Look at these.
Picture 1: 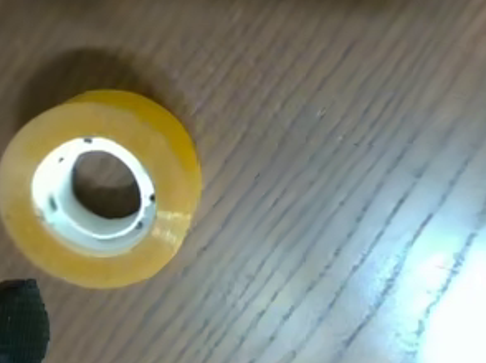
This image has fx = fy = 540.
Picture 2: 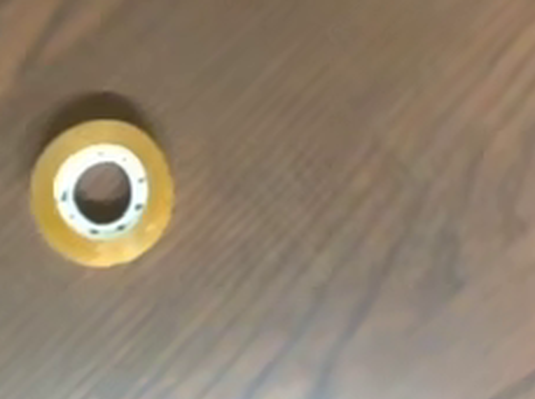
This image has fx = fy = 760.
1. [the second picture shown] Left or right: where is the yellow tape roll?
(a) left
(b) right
(a)
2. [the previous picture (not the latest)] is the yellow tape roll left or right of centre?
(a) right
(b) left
(b)
